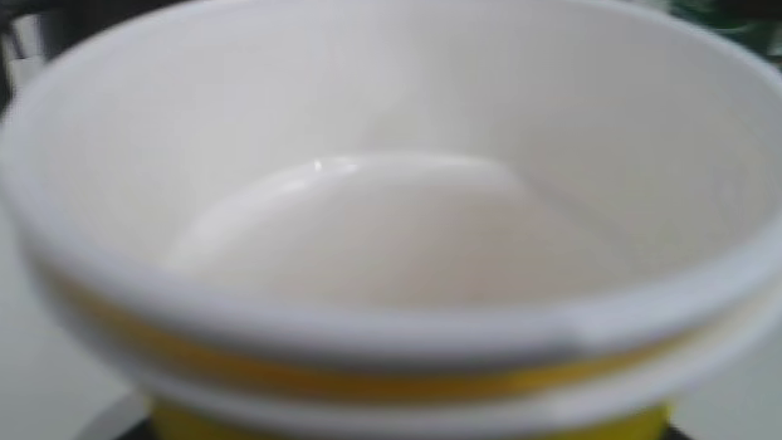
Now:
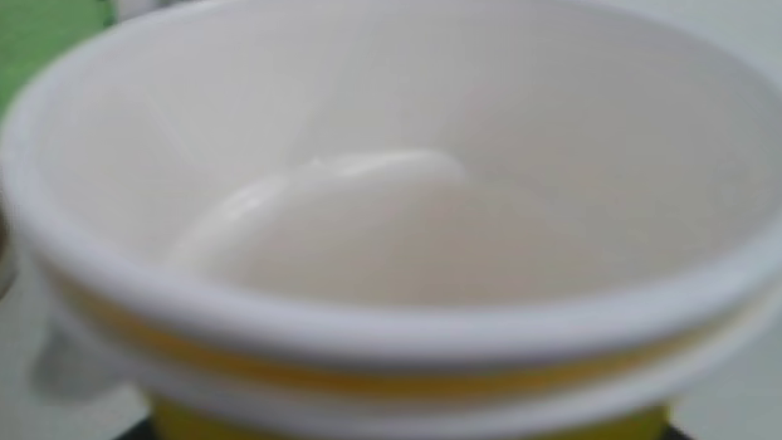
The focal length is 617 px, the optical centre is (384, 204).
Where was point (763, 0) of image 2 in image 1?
out of view
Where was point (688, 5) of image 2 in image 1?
out of view
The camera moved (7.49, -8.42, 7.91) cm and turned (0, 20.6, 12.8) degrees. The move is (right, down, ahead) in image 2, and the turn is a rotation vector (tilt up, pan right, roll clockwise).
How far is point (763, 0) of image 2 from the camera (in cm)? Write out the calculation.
In image 1: out of view, so can't triangulate
Depth: about 49.9 cm
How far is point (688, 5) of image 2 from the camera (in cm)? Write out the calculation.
In image 1: out of view, so can't triangulate
Depth: about 48.7 cm
